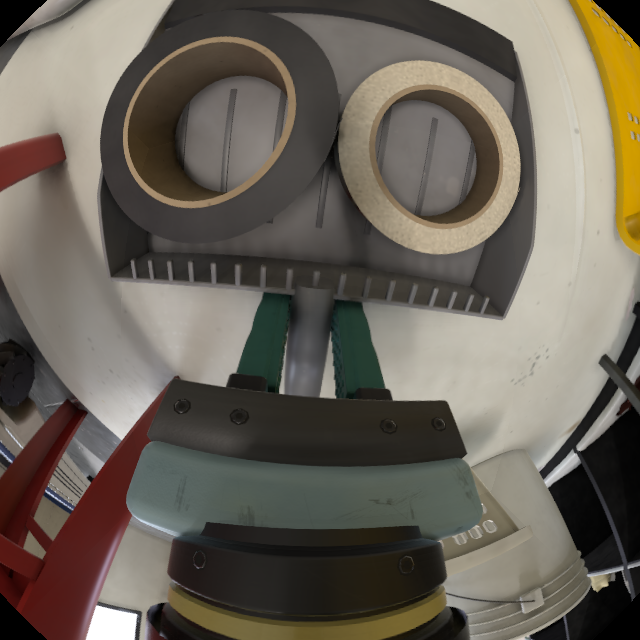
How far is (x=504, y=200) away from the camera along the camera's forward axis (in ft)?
0.36

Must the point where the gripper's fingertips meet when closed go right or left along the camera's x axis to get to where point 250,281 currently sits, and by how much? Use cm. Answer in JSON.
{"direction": "left", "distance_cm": 3.0}

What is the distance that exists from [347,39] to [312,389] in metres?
0.21

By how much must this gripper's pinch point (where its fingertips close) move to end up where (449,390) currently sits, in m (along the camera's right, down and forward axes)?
(0.142, 0.102, 0.071)

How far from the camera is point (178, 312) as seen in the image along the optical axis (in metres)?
0.18

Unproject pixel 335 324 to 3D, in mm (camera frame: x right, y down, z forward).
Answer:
(7, 2, 119)

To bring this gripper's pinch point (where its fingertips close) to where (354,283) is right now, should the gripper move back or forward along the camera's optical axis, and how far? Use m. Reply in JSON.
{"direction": "back", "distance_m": 0.029}

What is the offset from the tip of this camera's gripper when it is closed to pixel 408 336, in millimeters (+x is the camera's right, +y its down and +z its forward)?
(77, 41, 31)

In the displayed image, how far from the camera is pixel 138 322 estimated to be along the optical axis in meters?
0.18

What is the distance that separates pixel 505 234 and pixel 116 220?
0.24 m

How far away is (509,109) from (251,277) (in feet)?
0.68

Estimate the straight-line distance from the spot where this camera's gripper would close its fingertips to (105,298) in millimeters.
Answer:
187

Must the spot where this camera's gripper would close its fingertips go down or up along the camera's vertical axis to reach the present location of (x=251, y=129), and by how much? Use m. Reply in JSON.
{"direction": "up", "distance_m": 0.081}

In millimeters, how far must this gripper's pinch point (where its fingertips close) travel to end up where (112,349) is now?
220

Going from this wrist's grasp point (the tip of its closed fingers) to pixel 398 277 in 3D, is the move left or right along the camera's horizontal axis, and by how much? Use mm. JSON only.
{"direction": "right", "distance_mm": 56}

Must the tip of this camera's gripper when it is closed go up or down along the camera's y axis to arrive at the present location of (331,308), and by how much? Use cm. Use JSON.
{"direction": "down", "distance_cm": 2.2}

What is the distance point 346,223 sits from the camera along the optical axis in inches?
5.74

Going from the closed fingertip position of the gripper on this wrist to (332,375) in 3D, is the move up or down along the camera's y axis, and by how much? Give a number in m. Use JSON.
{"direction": "down", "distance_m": 0.076}

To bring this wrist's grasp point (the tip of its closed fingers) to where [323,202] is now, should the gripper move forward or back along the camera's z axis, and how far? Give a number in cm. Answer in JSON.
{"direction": "back", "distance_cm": 2.8}

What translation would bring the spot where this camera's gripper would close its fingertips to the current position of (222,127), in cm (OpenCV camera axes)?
(-5.2, -8.4, -5.6)
